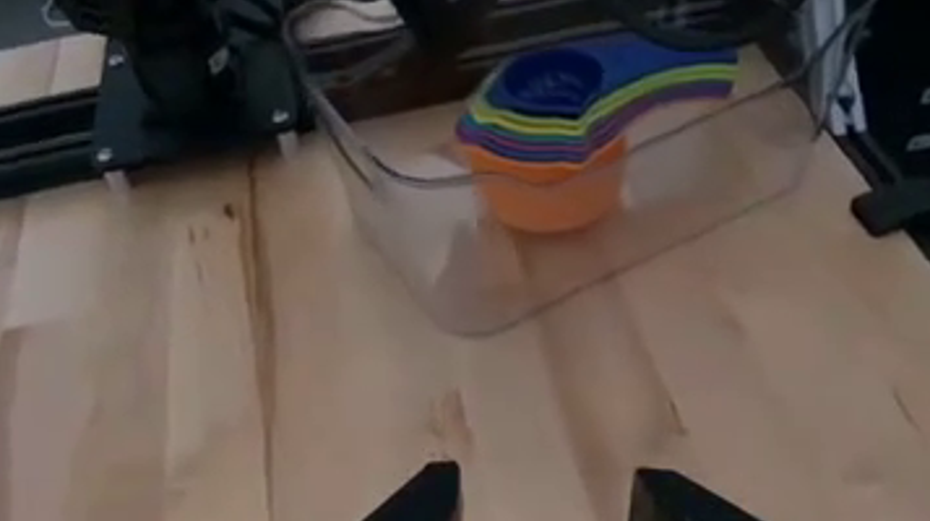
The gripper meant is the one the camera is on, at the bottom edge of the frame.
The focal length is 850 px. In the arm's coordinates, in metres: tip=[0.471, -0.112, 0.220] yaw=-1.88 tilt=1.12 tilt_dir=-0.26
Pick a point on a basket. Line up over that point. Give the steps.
Basket: at (686, 199)
Spot straight below the gripper: below the picture
Gap right in the picture: about 0.080 m
Gap up in the picture: about 0.316 m
Picture right, in the arm's axes = (cos(yaw), sin(yaw)) = (cos(-1.88), sin(-1.88)) = (-0.304, -0.953)
Picture up, in the arm's axes = (-sin(yaw), cos(yaw)) = (0.953, -0.304)
Move = gap right * picture right + gap up * picture up = 0.080 * (-0.304, -0.953) + 0.316 * (0.953, -0.304) = (0.277, -0.172) m
New position = tip + move = (0.471, -0.112) + (0.277, -0.172) = (0.748, -0.284) m
Length of the move = sqrt(0.277^2 + (-0.172)^2) = 0.326 m
Lined up already (within 0.02 m)? 0.326 >= 0.02, so no
